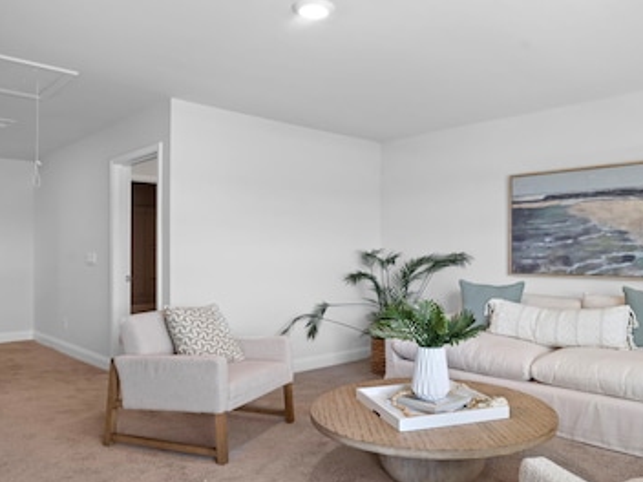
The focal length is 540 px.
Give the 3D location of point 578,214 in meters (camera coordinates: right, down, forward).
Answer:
(1.94, -0.20, 3.92)

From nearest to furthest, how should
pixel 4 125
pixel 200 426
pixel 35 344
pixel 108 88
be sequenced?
pixel 200 426 → pixel 108 88 → pixel 4 125 → pixel 35 344

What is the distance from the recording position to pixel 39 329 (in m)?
6.60

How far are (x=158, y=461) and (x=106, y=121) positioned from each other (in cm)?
315

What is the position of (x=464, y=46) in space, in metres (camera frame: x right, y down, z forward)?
(0.80, -1.07, 2.98)

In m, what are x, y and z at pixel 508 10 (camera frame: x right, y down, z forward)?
(0.88, -1.08, 2.52)

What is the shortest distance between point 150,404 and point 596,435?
2.41 metres

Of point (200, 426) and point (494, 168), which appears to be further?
point (494, 168)

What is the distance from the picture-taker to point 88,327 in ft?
17.2

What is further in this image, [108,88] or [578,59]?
[108,88]

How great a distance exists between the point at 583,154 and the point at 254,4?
105 inches

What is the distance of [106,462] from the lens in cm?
273

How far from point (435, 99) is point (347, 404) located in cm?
248

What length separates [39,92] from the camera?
402cm

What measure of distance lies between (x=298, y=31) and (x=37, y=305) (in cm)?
535

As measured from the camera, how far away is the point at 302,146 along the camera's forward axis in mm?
4917

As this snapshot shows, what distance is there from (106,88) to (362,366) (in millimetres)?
3111

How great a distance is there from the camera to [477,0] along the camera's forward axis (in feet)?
8.04

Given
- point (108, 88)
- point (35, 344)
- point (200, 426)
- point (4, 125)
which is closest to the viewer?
point (200, 426)

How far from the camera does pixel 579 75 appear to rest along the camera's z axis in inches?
132

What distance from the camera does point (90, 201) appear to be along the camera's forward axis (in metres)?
5.27

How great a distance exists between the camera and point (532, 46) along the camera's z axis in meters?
2.94

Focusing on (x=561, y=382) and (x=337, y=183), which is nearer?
(x=561, y=382)
